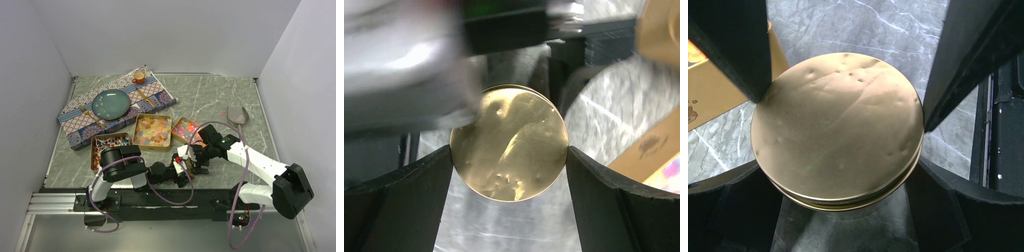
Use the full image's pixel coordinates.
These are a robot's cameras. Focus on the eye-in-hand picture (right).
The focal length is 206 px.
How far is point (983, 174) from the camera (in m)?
0.15
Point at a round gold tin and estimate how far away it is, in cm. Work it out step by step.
Location: (837, 128)
Endpoints: (750, 138), (922, 125)
Size in pixels = √((922 − 750)² + (138 − 125)²) = 172 px
True size ≈ 7.6 cm
Depth = focal length × true size / size in pixels = 206 × 7.6 / 172 = 9.1 cm
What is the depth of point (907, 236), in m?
0.13
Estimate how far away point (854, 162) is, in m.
0.08
